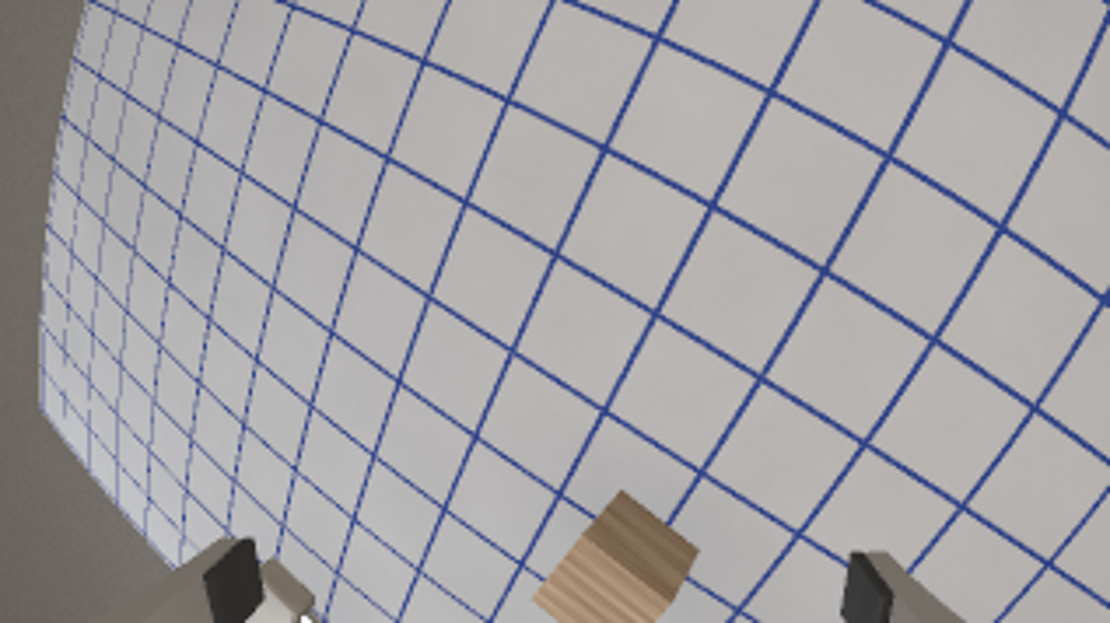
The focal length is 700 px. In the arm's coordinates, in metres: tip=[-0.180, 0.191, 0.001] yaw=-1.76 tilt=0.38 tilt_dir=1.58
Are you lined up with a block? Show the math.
Block: at (618, 575)
Where the gripper would land: (665, 445)
Gap right in the picture ≈ -0.003 m
Gap up in the picture ≈ -0.024 m
Picture right, in the arm's axes = (cos(yaw), sin(yaw)) = (cos(-1.76), sin(-1.76)) = (-0.188, -0.982)
Picture up, in the arm's axes = (-sin(yaw), cos(yaw)) = (0.982, -0.188)
Move = gap right · picture right + gap up · picture up = -0.003 · (-0.188, -0.982) + (-0.024) · (0.982, -0.188) = (-0.023, 0.007) m
Goal = tip + move = (-0.180, 0.191) + (-0.023, 0.007) = (-0.203, 0.198) m
Length of the move = √((-0.023)² + 0.007²) = 0.024 m
Lined up (within 0.02 m)? 0.024 ≥ 0.02, so no
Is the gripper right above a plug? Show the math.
Plug: at (288, 617)
Where the gripper would land: (665, 445)
Gap right in the picture ≈ -0.143 m
Gap up in the picture ≈ -0.093 m
Picture right, in the arm's axes = (cos(yaw), sin(yaw)) = (cos(-1.76), sin(-1.76)) = (-0.188, -0.982)
Picture up, in the arm's axes = (-sin(yaw), cos(yaw)) = (0.982, -0.188)
Move = gap right · picture right + gap up · picture up = -0.143 · (-0.188, -0.982) + (-0.093) · (0.982, -0.188) = (-0.064, 0.158) m
Goal = tip + move = (-0.180, 0.191) + (-0.064, 0.158) = (-0.244, 0.349) m
Length of the move = √((-0.064)² + 0.158²) = 0.170 m
Lined up (within 0.02 m)? 0.170 ≥ 0.02, so no
